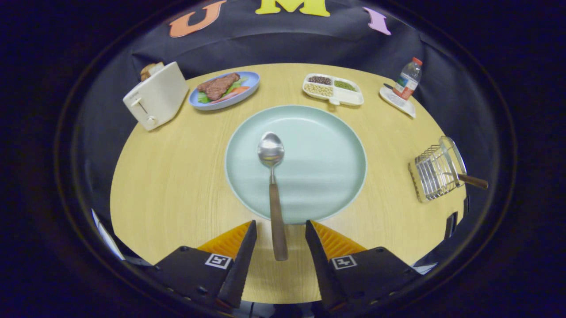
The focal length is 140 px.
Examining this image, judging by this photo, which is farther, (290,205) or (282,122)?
(282,122)

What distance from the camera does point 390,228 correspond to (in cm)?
16.3

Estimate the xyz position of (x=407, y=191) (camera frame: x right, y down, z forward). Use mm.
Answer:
(230, 63, 193)

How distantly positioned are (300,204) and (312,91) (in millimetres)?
299

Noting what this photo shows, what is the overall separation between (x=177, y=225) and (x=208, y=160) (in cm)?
15.1

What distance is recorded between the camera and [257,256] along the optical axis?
150 millimetres

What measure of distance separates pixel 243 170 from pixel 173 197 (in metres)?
0.156

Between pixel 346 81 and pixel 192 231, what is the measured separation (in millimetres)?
575

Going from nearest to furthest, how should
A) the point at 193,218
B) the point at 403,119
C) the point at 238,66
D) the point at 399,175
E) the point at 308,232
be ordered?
1. the point at 308,232
2. the point at 193,218
3. the point at 399,175
4. the point at 403,119
5. the point at 238,66

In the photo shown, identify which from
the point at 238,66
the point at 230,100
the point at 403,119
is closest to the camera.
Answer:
the point at 230,100

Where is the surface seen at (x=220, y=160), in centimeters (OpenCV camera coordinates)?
(-11.3, -0.4, 22.5)

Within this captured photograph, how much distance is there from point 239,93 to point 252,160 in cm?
18.9

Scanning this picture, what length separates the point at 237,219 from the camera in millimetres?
178

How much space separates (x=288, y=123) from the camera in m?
0.256

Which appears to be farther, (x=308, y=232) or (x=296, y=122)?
(x=296, y=122)

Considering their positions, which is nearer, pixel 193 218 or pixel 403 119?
pixel 193 218

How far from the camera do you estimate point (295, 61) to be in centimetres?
53.9

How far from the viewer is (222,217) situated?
0.178 metres

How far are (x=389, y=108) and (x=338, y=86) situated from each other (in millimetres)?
176

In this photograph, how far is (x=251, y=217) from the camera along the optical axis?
7.10 inches

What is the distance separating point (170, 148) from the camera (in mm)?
241

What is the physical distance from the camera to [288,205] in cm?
18.3

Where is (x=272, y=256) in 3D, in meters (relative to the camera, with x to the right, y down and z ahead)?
(-0.020, 0.147, 0.151)
